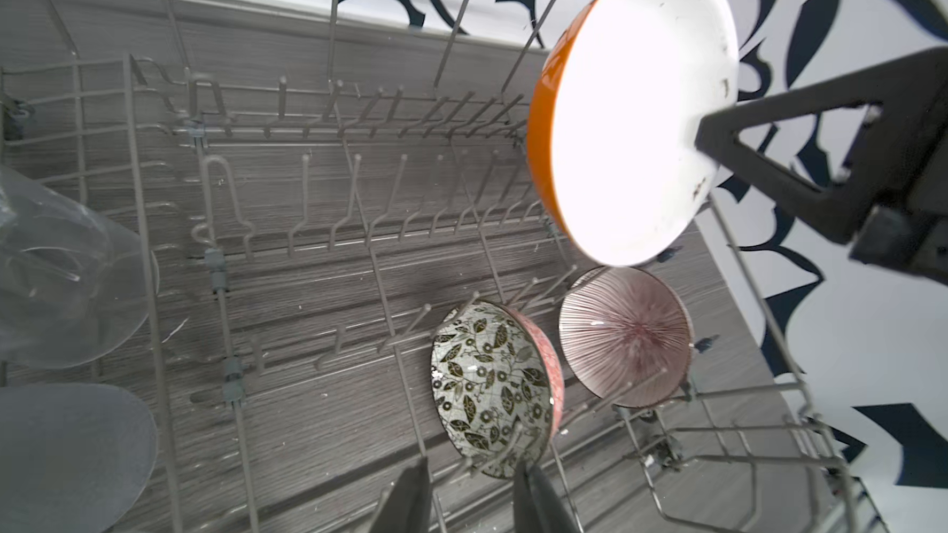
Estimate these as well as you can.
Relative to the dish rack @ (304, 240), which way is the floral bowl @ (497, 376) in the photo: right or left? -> right
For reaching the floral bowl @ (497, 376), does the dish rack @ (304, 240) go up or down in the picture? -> down
